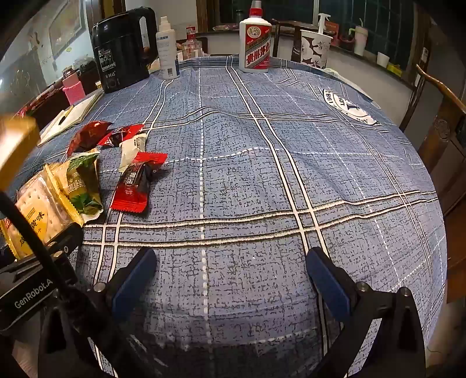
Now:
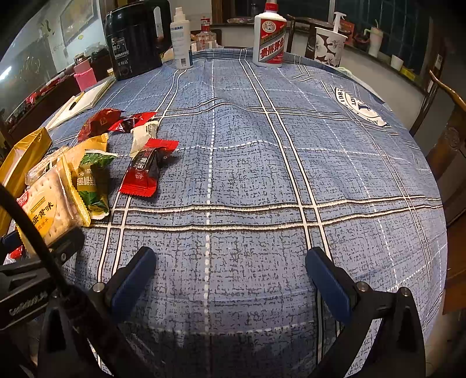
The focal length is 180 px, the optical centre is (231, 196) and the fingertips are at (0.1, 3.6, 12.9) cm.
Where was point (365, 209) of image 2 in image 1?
[361, 210]
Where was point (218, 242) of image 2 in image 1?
[214, 256]
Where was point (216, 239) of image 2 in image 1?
[212, 253]
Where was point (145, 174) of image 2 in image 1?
[135, 189]
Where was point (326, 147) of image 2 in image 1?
[317, 150]
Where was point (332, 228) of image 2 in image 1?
[330, 232]
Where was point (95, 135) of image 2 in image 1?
[85, 150]
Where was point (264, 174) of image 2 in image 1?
[255, 183]
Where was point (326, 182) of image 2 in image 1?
[321, 183]
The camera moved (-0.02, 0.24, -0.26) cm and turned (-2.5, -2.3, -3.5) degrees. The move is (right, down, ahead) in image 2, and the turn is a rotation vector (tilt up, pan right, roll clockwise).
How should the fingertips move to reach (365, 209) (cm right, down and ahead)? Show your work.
In image 1: (361, 210)
Lens distortion: too large to triangulate
Depth by eye ≈ 12.9 cm
Right of the camera ≈ 12.1 cm
Down from the camera ≈ 1.2 cm
From the fingertips = (right, down, depth) - fingertips = (12.1, 1.2, 12.9) - (0.1, 3.6, 12.9) = (12.0, -2.4, 0.0) cm
Would the fingertips close on that exact spot? no
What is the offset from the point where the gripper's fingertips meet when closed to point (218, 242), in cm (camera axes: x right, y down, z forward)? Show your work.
In image 1: (214, 256)
Lens distortion: small
With the camera's turn undone = (214, 256) rotated by (2.5, 2.3, 3.5) degrees = (218, 246)
Shift in y = 246 - 242 = 4 px, too small to triangulate
Depth by eye ≈ 11.6 cm
Right of the camera = (x - centre x) * depth / focal length = (218 - 231) * 11.6 / 180 = -0.8 cm
Down from the camera = (y - centre y) * depth / focal length = (242 - 196) * 11.6 / 180 = 3.0 cm
From the fingertips = (right, down, depth) - fingertips = (-0.8, 3.0, 11.6) - (0.1, 3.6, 12.9) = (-0.9, -0.6, -1.3) cm
Would the fingertips close on that exact spot? yes
